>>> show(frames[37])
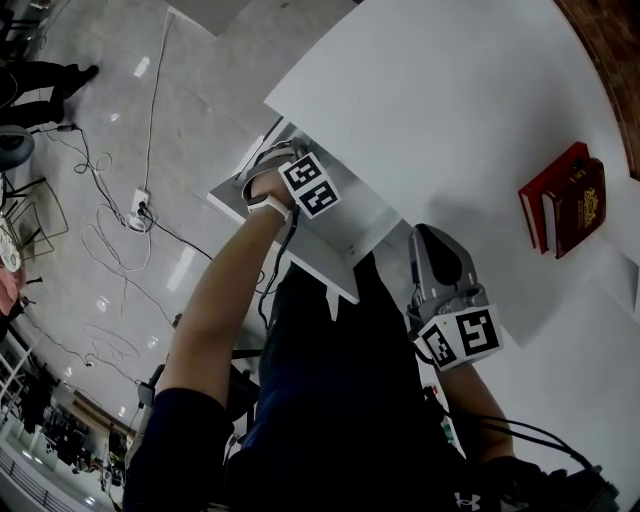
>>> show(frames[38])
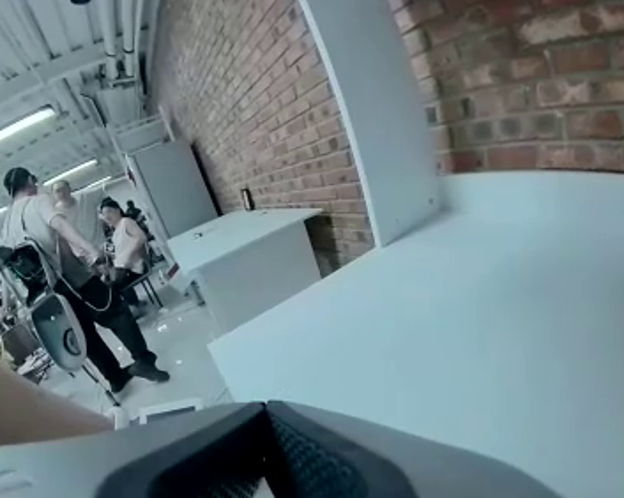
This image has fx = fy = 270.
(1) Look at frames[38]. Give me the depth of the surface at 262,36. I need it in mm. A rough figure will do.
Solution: The surface at 262,36 has a depth from the camera of 894 mm.
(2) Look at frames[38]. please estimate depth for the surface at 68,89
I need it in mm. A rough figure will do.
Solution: The surface at 68,89 has a depth from the camera of 2077 mm.
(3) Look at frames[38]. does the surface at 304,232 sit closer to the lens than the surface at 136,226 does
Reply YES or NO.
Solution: YES.
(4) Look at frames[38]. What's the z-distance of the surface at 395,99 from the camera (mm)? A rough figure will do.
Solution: The surface at 395,99 lies at roughly 492 mm from the camera.
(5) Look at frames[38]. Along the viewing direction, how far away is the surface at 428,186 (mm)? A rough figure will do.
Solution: Seen from the camera, the surface at 428,186 lies at a depth of 577 mm.
